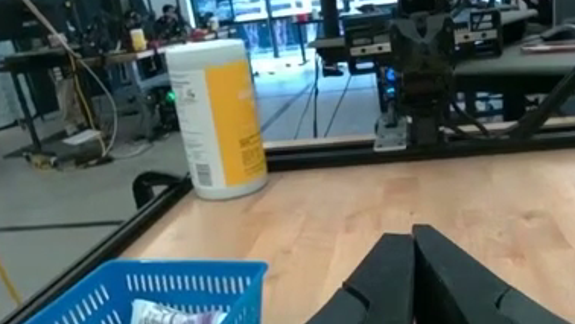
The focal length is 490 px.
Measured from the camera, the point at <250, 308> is 381 millimetres away.
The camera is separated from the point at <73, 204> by 3574 millimetres.
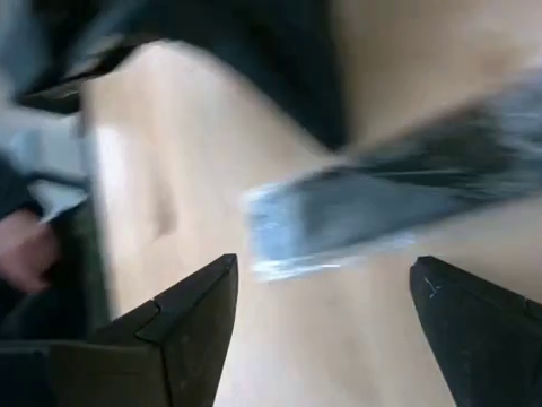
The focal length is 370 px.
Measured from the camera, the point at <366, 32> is 128 millimetres away.
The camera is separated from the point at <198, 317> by 74 millimetres.
